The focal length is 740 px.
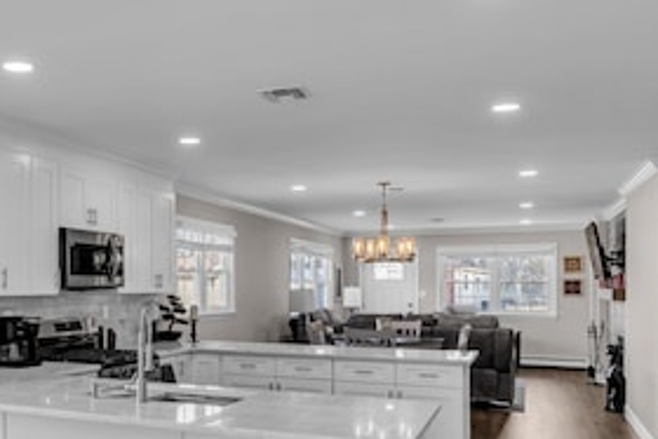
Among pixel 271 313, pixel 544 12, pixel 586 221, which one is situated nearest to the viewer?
pixel 544 12

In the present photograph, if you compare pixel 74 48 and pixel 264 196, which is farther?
pixel 264 196

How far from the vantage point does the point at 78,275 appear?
4.79 m

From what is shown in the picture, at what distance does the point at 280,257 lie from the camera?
34.7 ft

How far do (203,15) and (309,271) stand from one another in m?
9.49

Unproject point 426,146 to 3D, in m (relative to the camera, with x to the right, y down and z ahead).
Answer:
(0.66, -0.51, 5.75)

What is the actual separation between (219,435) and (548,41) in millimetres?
2109

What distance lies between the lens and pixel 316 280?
12.6 m

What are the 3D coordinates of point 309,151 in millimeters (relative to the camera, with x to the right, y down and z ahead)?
(-180, -498, 5699)

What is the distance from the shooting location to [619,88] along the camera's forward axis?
427 centimetres

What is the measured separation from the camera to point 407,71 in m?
3.72

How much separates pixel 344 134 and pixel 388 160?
3.91 ft

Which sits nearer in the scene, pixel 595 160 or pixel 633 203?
pixel 595 160

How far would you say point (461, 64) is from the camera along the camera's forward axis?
12.0 ft

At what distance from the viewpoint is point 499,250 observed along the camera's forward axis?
13973 millimetres

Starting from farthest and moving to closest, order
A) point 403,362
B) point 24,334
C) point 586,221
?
point 586,221 > point 403,362 > point 24,334

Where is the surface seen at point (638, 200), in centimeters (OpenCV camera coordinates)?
(273, -13, 763)

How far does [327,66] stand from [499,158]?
3118 millimetres

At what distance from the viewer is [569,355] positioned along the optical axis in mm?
13538

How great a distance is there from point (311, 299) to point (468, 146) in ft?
21.9

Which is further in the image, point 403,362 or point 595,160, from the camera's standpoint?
point 595,160

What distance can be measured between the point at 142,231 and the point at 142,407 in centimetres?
291

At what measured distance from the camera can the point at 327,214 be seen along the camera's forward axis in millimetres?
10859
